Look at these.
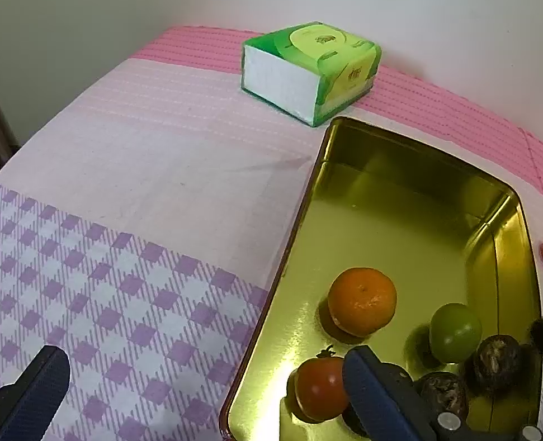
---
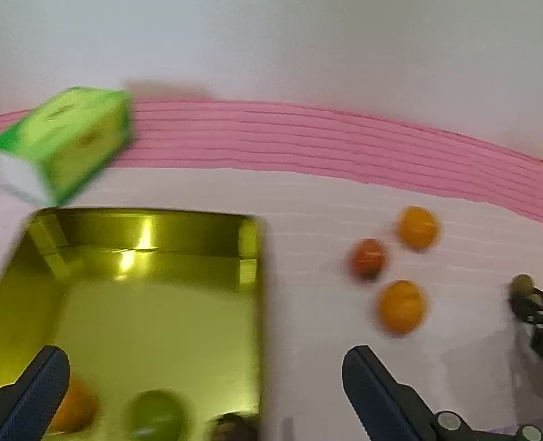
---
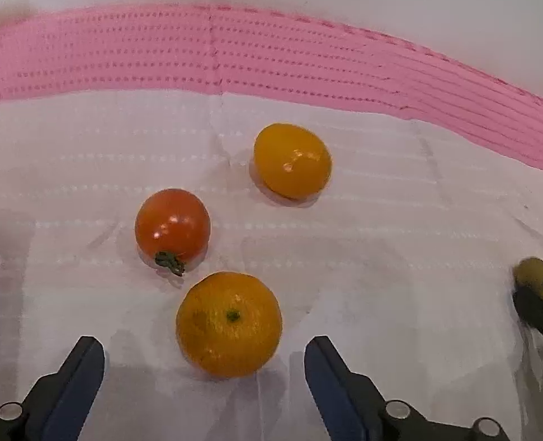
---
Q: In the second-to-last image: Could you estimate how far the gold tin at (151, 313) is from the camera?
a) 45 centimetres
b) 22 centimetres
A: b)
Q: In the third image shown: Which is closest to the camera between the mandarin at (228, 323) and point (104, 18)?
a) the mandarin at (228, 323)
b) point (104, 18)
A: a)
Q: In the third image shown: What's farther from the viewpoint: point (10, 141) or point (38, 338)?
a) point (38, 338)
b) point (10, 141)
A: b)
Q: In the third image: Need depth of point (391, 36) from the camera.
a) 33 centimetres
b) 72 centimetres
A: a)
